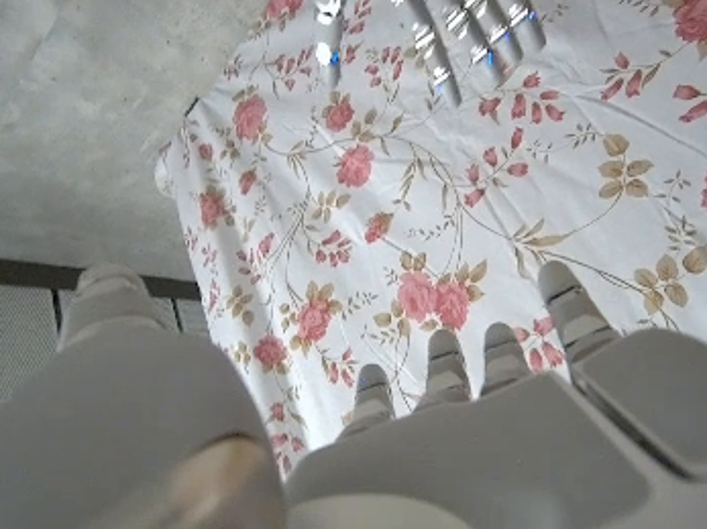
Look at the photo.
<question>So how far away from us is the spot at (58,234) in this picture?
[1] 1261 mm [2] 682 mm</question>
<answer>1</answer>
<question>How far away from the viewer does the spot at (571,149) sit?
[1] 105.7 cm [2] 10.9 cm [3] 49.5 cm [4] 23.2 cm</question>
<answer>3</answer>
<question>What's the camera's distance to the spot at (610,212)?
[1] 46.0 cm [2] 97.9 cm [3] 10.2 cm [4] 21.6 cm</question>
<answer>1</answer>
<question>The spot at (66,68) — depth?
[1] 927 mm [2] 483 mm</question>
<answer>1</answer>
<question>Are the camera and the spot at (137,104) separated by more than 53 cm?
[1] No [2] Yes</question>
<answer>2</answer>
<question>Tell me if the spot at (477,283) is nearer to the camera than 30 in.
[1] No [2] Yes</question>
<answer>2</answer>
